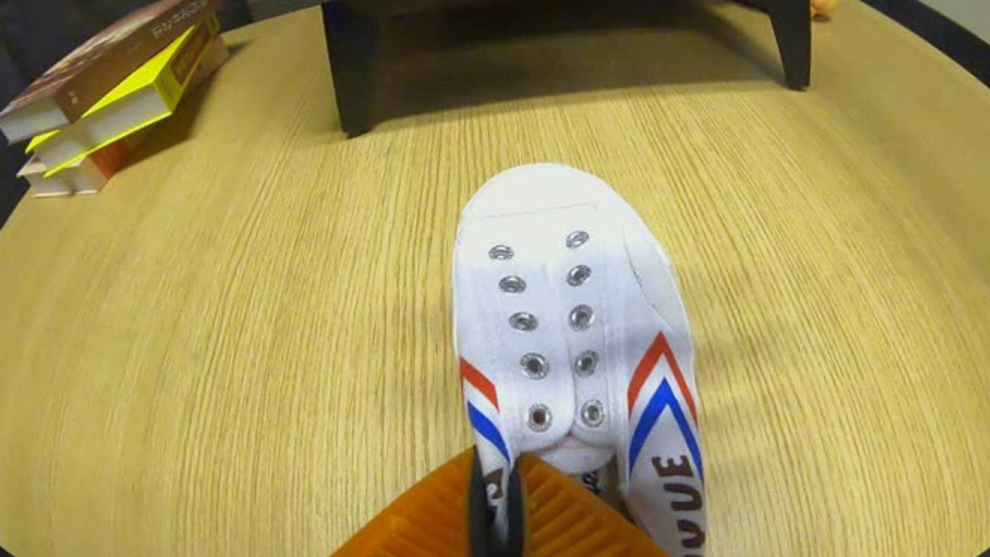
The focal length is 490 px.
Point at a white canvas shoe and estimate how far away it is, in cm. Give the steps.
Pixel: (569, 312)
Endpoints: (462, 377), (692, 357)
Size in the image = √((692 - 462)² + (377 - 357)²) = 231 px
Real size ≈ 7.0 cm
Depth = focal length × real size / size in the image = 490 × 7.0 / 231 = 14.8 cm
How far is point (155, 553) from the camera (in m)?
0.133
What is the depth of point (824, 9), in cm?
34.4
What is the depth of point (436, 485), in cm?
12.2
